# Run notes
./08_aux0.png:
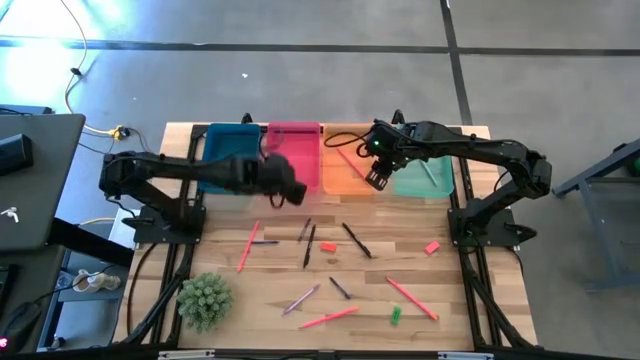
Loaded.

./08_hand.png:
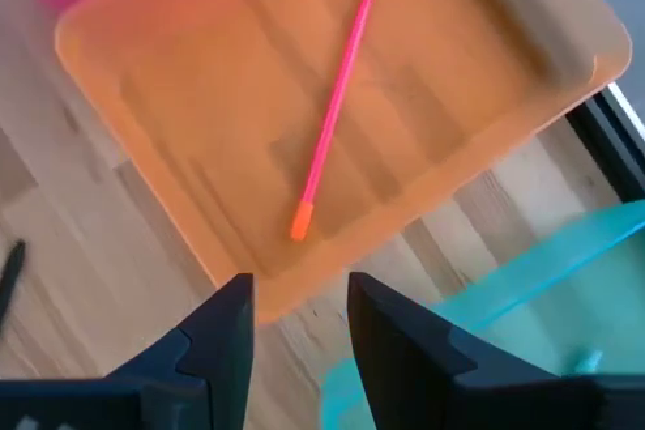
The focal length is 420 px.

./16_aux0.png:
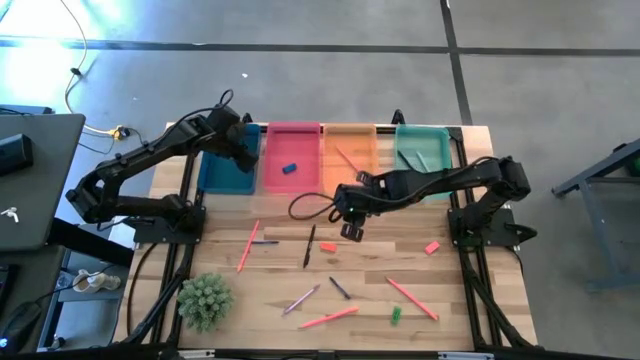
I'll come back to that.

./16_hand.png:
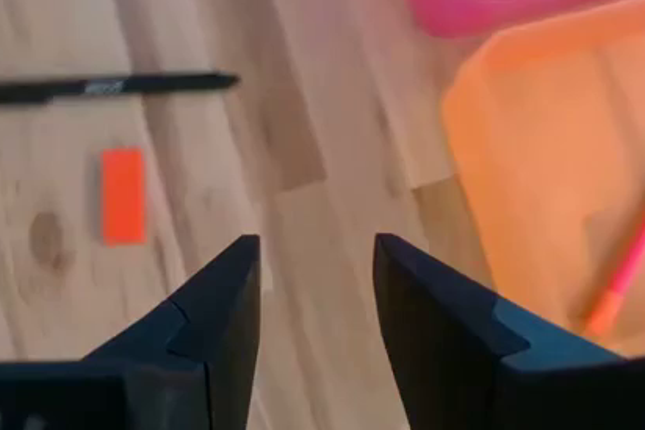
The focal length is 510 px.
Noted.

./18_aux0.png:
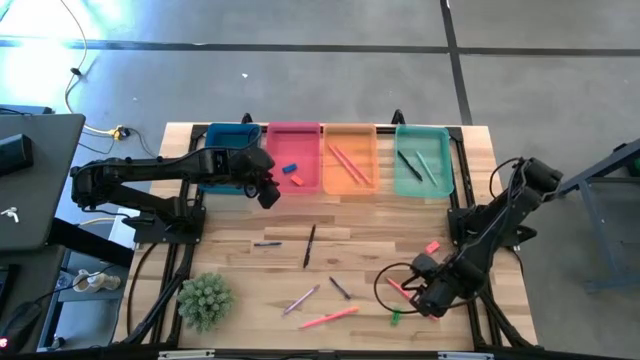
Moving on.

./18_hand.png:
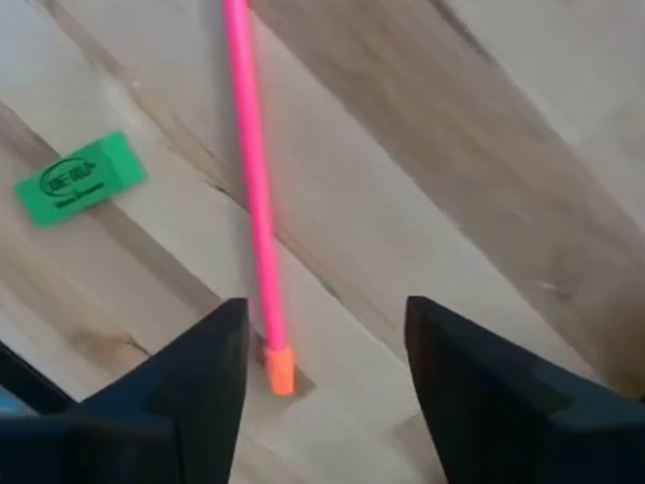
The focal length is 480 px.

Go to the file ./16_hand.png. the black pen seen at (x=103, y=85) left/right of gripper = left
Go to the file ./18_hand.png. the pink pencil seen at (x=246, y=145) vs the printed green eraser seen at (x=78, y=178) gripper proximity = pink pencil
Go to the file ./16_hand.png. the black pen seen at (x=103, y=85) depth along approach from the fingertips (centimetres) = 18.1
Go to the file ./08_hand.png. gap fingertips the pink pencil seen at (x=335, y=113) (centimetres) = 19.4
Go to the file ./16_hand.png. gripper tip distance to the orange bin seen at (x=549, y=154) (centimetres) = 24.5
